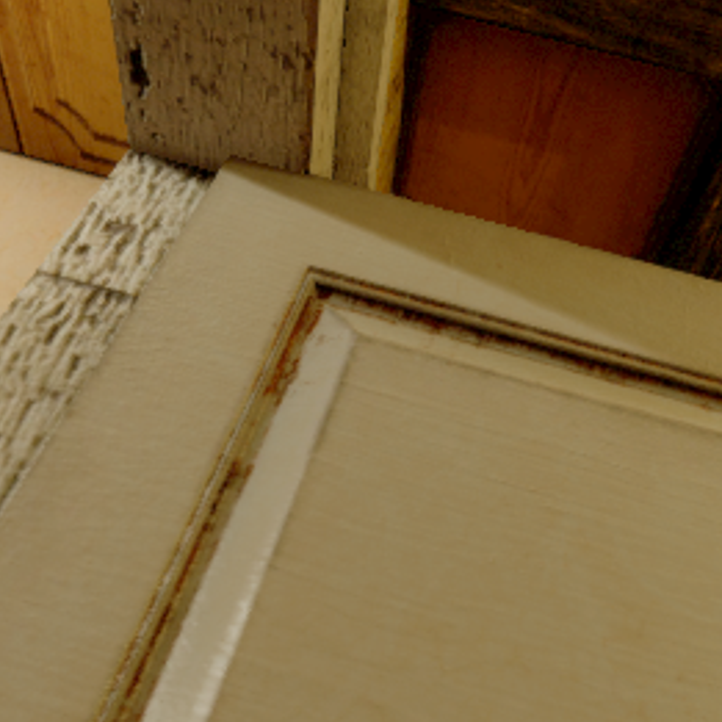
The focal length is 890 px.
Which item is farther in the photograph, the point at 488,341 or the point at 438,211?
the point at 438,211

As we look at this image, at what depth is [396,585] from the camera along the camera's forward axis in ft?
2.34

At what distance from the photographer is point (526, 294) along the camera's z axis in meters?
0.93

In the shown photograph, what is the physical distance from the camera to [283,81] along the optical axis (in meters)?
0.94

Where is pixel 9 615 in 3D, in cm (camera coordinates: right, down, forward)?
(-26, 19, 67)

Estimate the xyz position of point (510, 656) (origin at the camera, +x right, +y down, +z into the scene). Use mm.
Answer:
(118, 230, 682)

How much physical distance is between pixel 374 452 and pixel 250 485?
4.4 inches

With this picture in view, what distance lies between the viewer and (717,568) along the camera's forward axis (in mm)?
745

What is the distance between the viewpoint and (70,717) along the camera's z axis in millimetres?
632

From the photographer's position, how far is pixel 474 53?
173 centimetres

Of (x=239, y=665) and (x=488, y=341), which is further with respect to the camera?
(x=488, y=341)

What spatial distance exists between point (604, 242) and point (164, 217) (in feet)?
4.08

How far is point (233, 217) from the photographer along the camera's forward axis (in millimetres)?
970

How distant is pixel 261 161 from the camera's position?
1.03m

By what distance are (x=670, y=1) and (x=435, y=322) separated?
860 millimetres

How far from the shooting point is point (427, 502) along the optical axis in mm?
764

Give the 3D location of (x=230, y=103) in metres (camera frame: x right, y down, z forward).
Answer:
(-0.14, -0.28, 0.98)

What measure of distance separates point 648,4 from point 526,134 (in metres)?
0.43

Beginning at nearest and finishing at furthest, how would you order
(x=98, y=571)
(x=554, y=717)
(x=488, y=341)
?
(x=554, y=717) → (x=98, y=571) → (x=488, y=341)

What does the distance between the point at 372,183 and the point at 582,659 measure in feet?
2.41

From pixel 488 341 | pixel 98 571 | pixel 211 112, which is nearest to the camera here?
pixel 98 571

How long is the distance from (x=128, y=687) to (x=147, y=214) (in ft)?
1.76
